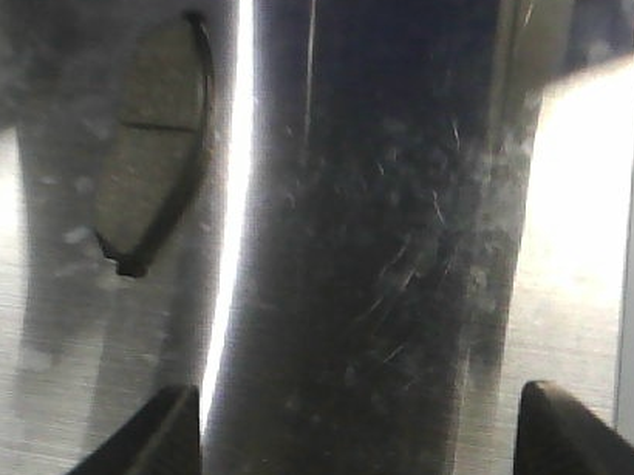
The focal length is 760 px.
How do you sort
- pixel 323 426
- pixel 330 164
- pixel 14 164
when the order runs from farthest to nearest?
pixel 14 164
pixel 330 164
pixel 323 426

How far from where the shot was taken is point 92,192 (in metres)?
0.331

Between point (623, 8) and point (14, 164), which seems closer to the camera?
point (623, 8)

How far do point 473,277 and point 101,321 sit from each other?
0.492 ft

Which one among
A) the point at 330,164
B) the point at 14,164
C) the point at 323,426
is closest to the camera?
the point at 323,426

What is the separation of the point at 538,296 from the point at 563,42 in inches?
4.18

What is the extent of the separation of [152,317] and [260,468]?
0.074 meters

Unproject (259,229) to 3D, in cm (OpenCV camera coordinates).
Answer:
(-2.4, -0.3, 31.3)

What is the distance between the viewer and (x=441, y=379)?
286 mm

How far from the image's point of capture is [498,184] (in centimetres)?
30.1

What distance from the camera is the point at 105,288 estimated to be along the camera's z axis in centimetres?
31.8

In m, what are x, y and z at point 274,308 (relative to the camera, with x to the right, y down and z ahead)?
(-0.017, 0.028, 0.304)

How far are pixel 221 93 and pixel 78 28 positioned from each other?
0.253 ft

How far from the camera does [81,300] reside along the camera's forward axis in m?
0.318

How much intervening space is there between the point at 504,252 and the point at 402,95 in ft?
0.260

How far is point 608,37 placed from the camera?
30.8cm

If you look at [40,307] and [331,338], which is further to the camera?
[40,307]

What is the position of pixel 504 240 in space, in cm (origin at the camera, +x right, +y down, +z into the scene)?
(7.3, 0.1, 29.5)

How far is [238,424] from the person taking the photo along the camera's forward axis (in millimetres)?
295

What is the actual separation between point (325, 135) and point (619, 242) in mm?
124

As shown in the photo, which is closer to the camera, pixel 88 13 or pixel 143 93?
pixel 143 93

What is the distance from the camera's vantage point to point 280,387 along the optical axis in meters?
0.296

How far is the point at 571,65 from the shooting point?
0.309 m
